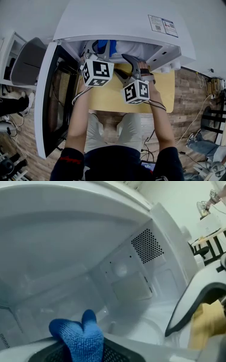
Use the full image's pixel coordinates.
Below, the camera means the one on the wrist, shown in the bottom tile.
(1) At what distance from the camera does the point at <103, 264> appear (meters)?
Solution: 0.280 m.
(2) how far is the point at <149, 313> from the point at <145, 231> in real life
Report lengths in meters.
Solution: 0.174 m.
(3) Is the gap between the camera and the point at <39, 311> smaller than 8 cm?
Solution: No.
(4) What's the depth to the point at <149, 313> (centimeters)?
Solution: 20.5 cm.
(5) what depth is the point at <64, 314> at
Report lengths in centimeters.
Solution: 23.4 cm.
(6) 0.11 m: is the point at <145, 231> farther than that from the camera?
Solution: Yes.
